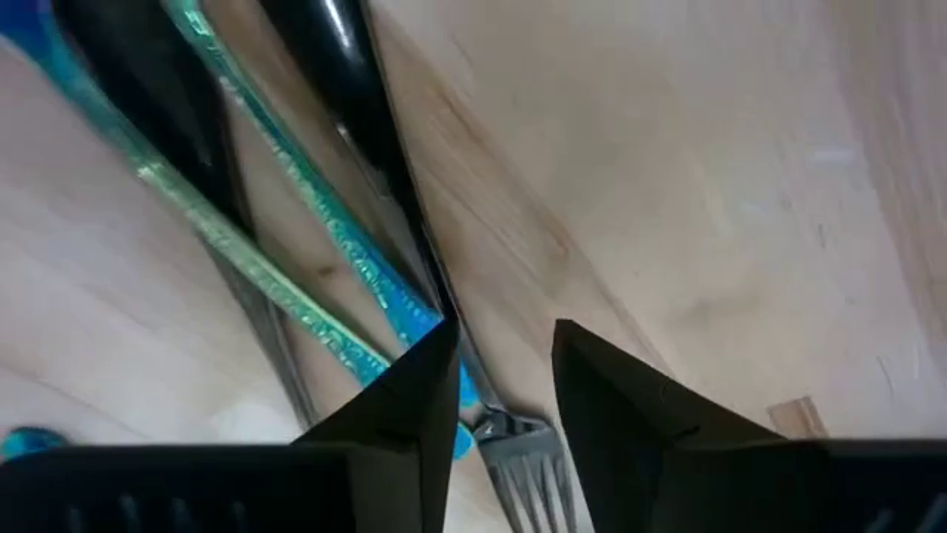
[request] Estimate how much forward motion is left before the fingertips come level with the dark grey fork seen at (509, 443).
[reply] Looks like 2.6 centimetres.
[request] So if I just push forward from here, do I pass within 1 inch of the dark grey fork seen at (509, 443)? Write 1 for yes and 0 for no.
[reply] 0
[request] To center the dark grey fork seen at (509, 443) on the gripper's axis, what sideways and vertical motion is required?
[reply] Move the gripper 0.1 centimetres to the right and 5.0 centimetres down.
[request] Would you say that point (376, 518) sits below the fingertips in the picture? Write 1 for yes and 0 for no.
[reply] 1.
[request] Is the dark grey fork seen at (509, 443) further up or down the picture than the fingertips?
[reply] In the picture, the dark grey fork seen at (509, 443) appears further down.
